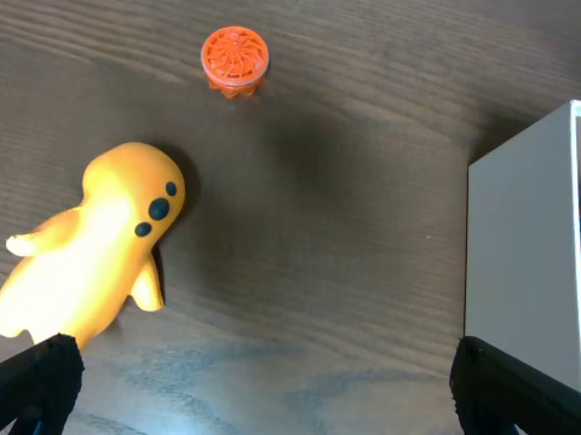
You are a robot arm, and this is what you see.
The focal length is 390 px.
please estimate depth for the yellow figure toy near 95,247
[centimeters] -> Around 21.2 cm
Report the depth value at point 90,416. [centimeters] -> Around 24.3 cm
Going by depth from the camera, is point 431,140 the nearer one relative to point 67,195? Answer yes or no. -> No
Point 379,197: how much farther than point 136,371 (centimeters)? -> Around 5.6 cm
Which object, point 300,193 or point 530,273, has more distance to the camera? -> Point 300,193
Let me check the distance from point 530,273 to the yellow figure toy near 95,247. [centimeters] -> Around 25.3 cm
